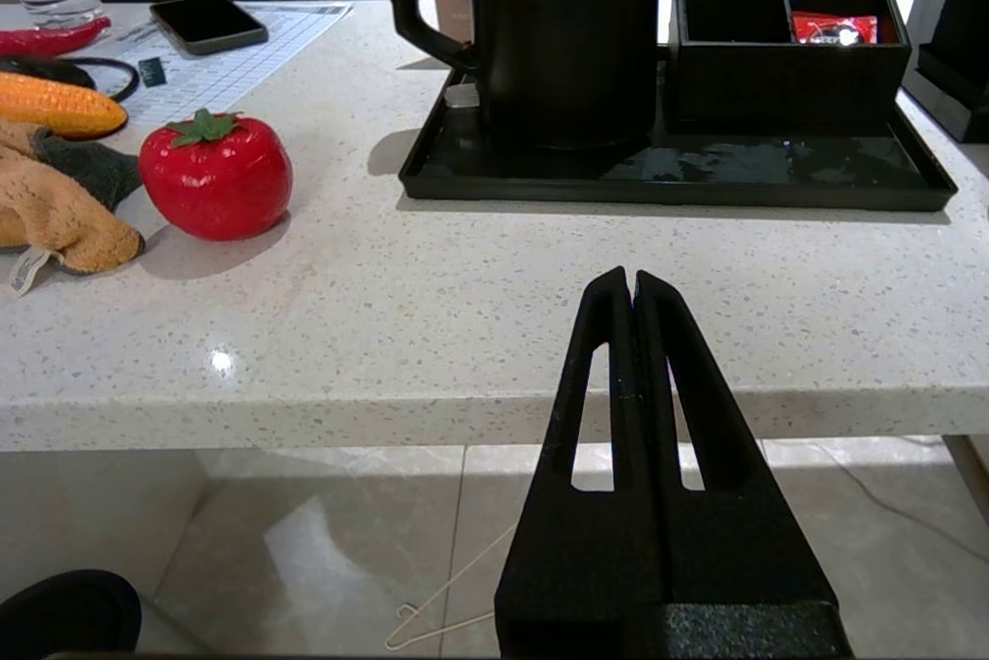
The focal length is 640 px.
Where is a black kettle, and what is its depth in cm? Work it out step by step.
Position in the image: (559, 58)
Opposite edges: (434, 56), (657, 56)
Size in the image = 657 - 434 = 223 px
Actual size: about 16.1 cm
Depth = focal length * actual size / size in the image = 640 * 16.1 / 223 = 46.2 cm
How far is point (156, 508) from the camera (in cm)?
116.9
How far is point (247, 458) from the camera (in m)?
1.36
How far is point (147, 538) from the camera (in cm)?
113.8
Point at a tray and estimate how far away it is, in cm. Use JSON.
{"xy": [878, 171], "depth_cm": 44.4}
